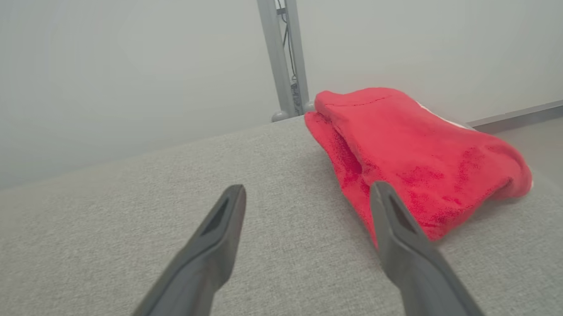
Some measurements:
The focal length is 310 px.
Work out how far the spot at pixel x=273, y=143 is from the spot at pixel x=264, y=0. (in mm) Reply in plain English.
344 mm

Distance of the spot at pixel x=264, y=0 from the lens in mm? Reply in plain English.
Looks like 569 mm.

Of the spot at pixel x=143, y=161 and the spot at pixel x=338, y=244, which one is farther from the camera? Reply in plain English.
The more distant is the spot at pixel x=143, y=161.

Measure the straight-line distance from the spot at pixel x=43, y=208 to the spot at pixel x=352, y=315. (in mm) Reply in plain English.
It's about 316 mm.

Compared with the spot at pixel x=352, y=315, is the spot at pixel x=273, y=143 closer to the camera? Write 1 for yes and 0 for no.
0

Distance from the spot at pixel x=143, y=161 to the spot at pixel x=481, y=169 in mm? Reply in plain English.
~344 mm

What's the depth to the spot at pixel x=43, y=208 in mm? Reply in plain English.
Roughly 321 mm.

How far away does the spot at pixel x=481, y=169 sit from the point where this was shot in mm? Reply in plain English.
Estimated at 200 mm.

